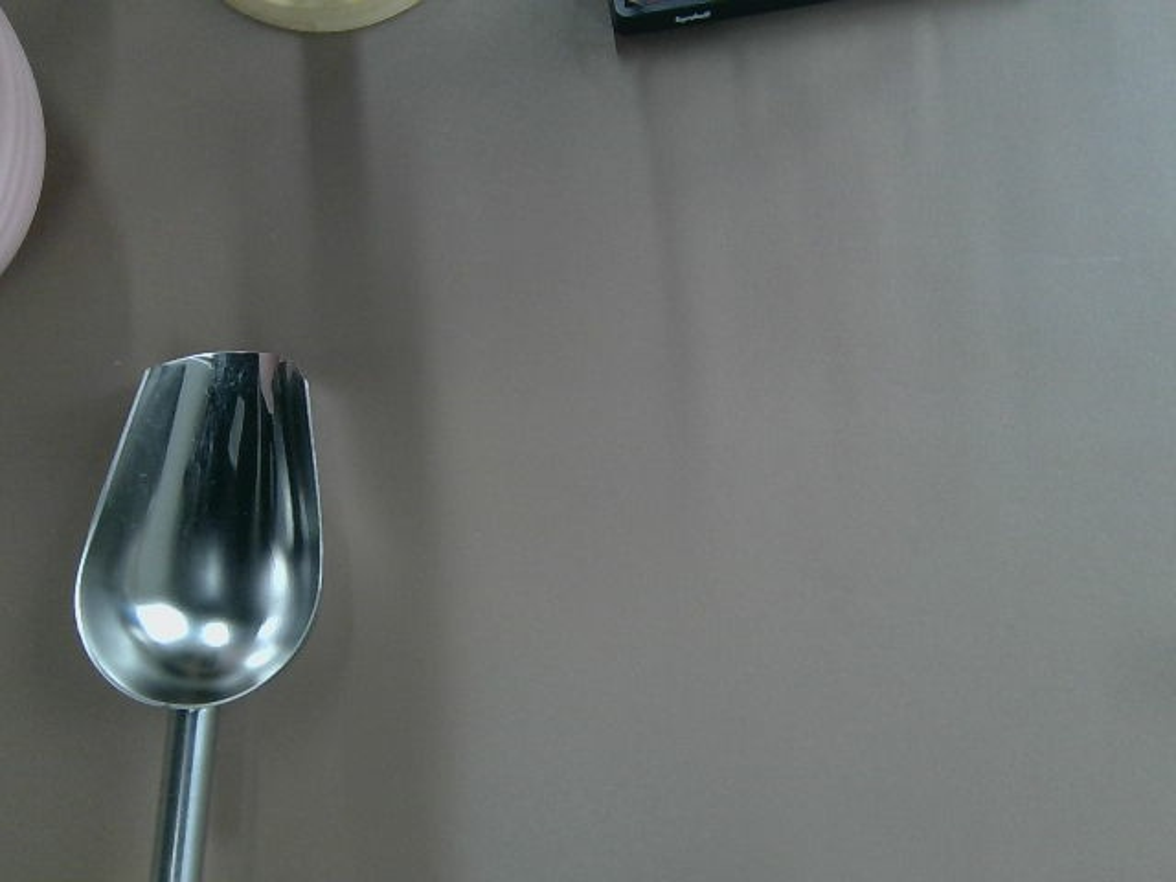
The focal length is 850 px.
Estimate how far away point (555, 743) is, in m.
0.374
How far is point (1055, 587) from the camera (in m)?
0.374
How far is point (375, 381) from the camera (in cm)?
37.4
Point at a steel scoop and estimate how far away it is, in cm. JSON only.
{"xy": [203, 552], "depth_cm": 34.0}
